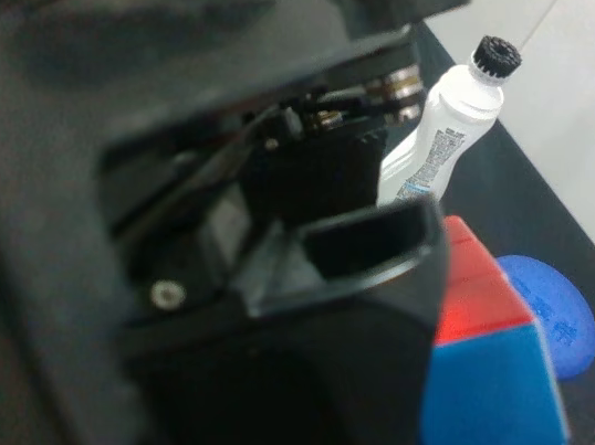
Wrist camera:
(1) Report the depth difference of point (523, 54) with respect to point (573, 410). Measure in centimeters. Digits only.
Solution: 12.2
(2) distance camera point (512, 226)
Measure in centimeters. Digits only.
Solution: 52.1
(3) Please verify whether the lens is less than 20 cm from point (538, 134). (Y/N)
Solution: N
